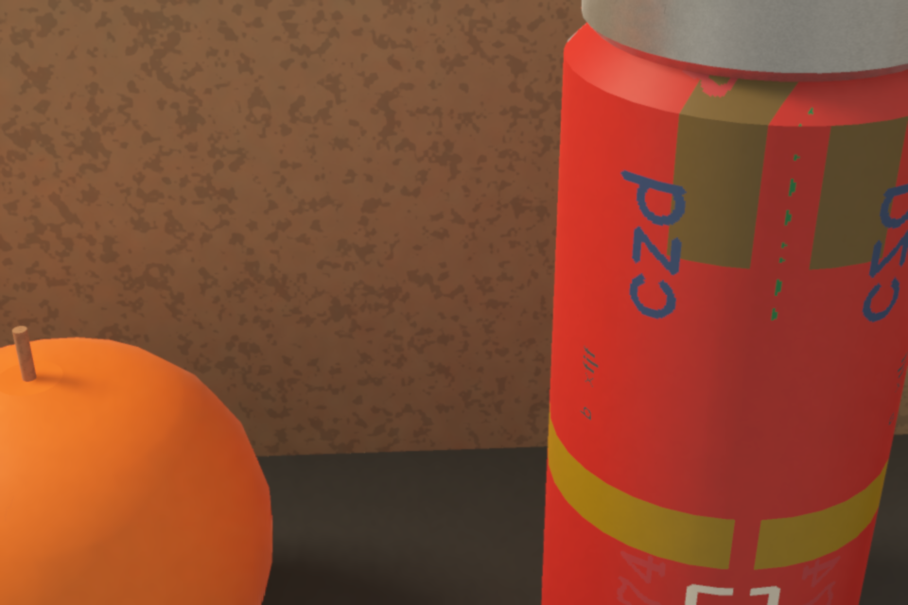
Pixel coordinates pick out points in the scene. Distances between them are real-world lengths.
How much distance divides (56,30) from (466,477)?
0.485ft

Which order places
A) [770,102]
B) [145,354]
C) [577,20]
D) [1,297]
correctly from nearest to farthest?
1. [770,102]
2. [145,354]
3. [577,20]
4. [1,297]

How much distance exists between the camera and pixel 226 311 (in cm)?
30.7

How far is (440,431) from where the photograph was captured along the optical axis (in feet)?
1.077

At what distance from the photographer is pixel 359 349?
12.38 inches

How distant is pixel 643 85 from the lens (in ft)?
0.605

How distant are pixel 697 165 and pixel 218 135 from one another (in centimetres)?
13.8

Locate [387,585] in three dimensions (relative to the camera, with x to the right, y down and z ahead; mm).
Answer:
(-15, 66, 285)

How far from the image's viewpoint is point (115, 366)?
0.231 m

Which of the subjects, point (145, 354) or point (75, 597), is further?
point (145, 354)

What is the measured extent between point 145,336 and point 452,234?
8.2 centimetres

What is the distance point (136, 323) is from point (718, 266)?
0.556 feet

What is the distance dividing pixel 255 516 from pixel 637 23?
0.117m

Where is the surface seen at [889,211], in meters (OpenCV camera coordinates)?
(0.066, -0.014, 0.186)

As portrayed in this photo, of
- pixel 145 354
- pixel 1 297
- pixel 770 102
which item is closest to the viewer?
pixel 770 102

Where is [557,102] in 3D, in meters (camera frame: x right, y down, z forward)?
(0.024, -0.046, 0.285)

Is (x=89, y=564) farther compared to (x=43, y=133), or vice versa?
(x=43, y=133)

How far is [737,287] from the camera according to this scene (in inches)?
7.43

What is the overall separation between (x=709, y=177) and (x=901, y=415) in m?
0.180

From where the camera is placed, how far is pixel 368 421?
0.325m

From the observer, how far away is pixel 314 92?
0.921 feet

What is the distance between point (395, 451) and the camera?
33.1cm
